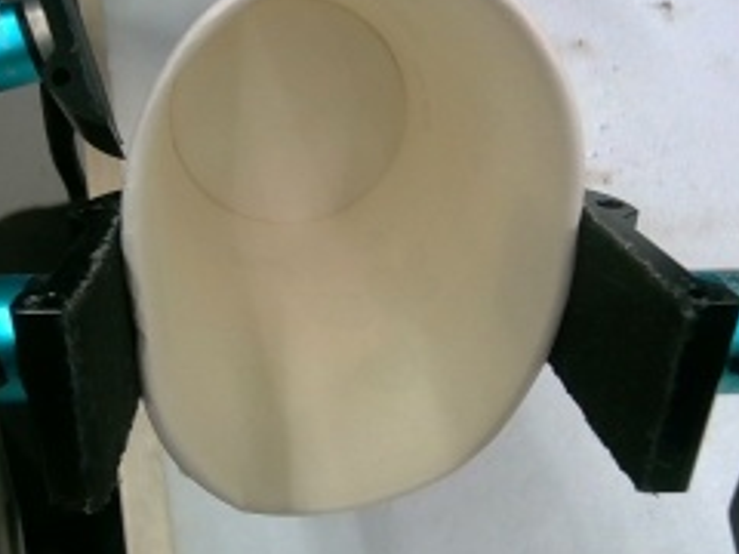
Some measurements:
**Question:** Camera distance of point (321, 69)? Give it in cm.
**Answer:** 13.3 cm

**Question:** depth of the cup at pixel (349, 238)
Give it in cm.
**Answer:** 14.5 cm

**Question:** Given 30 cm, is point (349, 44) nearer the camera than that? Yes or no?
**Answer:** yes

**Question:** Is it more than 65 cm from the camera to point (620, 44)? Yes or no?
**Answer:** no

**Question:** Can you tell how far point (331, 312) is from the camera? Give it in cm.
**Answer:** 13.0 cm

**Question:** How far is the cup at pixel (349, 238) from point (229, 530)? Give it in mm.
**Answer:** 105 mm

